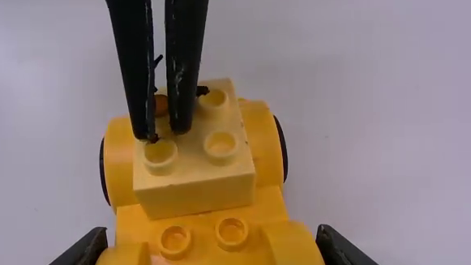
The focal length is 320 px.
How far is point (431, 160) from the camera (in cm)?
12.8
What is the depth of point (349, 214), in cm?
11.5
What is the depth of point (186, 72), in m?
0.07
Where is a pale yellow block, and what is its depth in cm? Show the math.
Location: (195, 194)
Edge pixels: (134, 159), (247, 139)
Apparent span = √((247 - 134)² + (159 - 139)²) = 115 px
Actual span ≈ 3.2 cm
Distance from the camera = focal length · actual span / apparent span = 320 · 3.2 / 115 = 8.9 cm
